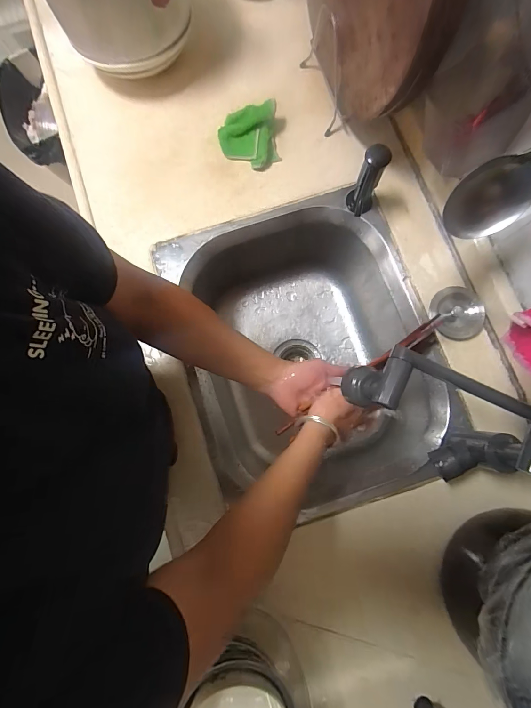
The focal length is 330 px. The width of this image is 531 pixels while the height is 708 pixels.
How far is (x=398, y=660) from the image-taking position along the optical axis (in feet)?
1.54

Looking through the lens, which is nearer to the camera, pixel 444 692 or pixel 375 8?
pixel 375 8

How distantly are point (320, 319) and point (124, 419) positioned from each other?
468 millimetres

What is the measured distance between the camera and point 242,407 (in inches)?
27.97

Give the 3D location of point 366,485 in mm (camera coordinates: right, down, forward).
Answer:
(154, 200, 499)

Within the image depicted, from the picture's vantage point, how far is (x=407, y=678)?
0.46 meters

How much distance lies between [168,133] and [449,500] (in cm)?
77.9

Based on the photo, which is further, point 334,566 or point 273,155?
point 273,155

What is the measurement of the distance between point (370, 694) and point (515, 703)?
0.742 feet

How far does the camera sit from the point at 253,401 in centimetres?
74.5

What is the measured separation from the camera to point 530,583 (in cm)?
33.1

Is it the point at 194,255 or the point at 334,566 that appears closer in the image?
the point at 334,566

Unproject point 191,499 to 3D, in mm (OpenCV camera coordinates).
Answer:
(-112, 220, 497)

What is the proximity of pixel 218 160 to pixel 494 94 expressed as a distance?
1.382 feet

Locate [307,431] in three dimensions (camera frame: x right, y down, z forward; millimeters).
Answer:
(56, 103, 434)

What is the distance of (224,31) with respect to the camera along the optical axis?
64.4 cm

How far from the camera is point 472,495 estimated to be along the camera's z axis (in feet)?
1.61

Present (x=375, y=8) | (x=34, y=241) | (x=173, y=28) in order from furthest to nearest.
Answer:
(x=173, y=28), (x=375, y=8), (x=34, y=241)

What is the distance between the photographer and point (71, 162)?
0.61 metres

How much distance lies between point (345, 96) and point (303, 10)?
0.922 feet

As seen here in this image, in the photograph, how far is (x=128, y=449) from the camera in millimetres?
455

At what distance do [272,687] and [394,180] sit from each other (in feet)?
2.43

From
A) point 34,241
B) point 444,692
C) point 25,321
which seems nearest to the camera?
point 25,321
